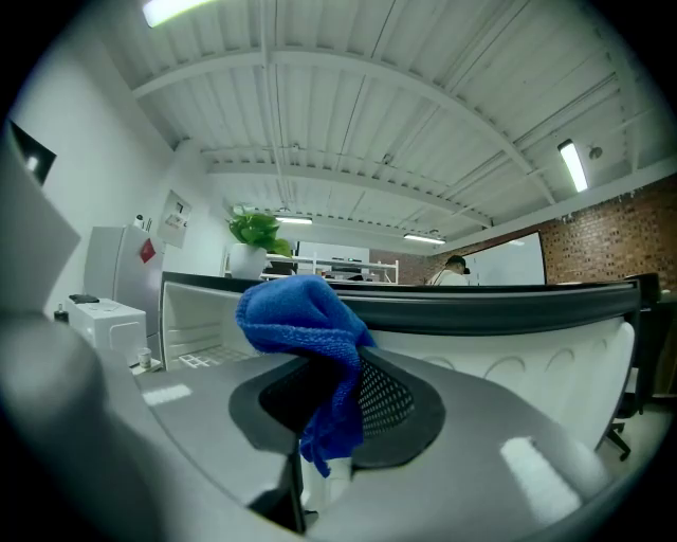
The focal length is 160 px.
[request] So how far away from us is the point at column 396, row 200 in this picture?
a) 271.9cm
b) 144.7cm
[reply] a
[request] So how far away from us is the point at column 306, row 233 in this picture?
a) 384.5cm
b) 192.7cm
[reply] a
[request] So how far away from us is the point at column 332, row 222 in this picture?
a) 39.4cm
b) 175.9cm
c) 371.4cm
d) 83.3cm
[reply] c
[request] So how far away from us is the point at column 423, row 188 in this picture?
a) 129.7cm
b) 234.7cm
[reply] b
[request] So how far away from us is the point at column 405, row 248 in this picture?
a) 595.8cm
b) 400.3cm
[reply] b
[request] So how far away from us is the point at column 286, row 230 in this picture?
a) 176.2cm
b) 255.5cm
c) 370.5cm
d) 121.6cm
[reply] c
